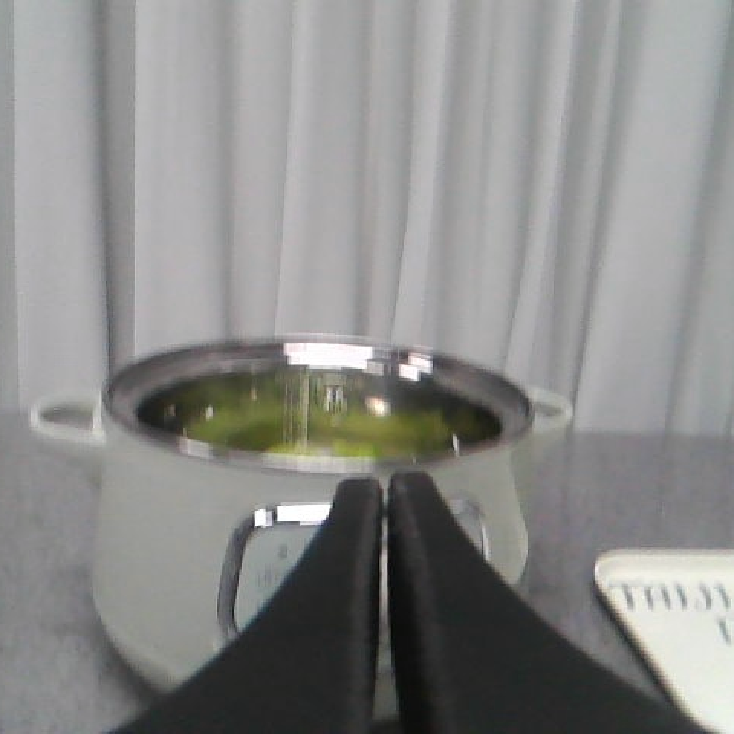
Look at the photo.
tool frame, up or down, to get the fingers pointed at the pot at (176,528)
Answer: Go down.
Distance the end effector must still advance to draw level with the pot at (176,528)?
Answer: Looks like 0.174 meters.
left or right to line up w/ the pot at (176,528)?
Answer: Left, that's it.
